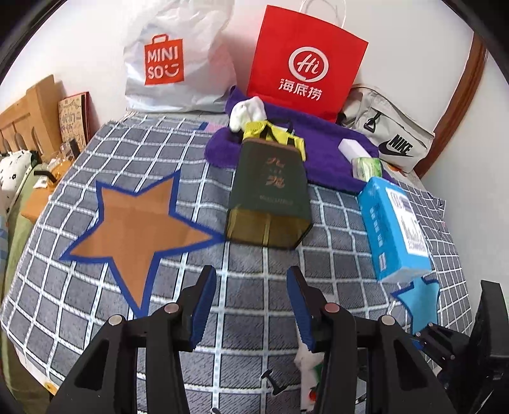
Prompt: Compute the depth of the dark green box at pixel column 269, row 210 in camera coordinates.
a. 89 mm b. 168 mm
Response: b.

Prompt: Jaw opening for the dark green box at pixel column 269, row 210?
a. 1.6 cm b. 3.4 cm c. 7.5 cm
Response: c.

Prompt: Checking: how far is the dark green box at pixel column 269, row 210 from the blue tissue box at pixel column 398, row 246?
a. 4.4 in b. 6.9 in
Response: b.

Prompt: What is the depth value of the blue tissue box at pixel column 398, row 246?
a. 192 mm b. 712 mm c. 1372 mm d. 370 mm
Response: a.

